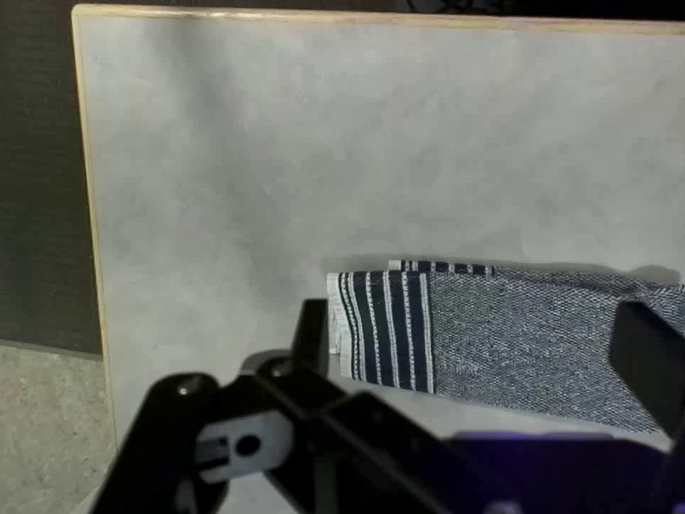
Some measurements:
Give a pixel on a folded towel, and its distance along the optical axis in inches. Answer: x=526, y=335, 21.2 in
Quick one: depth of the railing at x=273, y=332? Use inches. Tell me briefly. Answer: I can't see the railing here.
